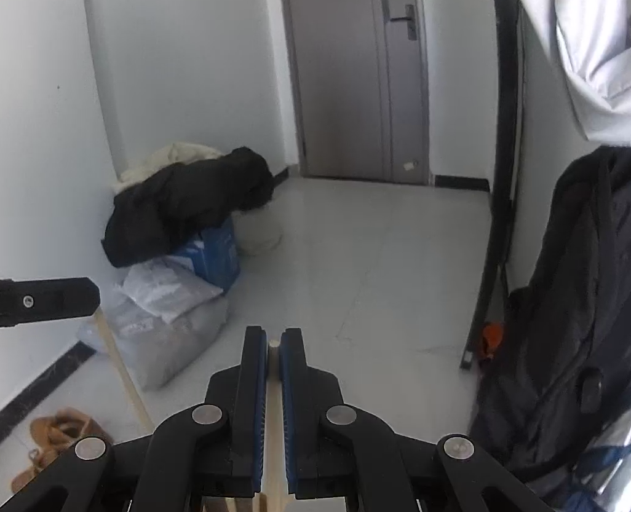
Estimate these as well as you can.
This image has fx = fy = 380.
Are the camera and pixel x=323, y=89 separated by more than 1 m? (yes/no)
yes
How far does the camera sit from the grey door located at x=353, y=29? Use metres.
roughly 1.91 m
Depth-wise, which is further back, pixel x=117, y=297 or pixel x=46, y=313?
pixel x=117, y=297
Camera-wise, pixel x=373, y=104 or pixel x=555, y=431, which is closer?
pixel x=555, y=431
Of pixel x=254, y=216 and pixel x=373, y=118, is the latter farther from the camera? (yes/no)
yes
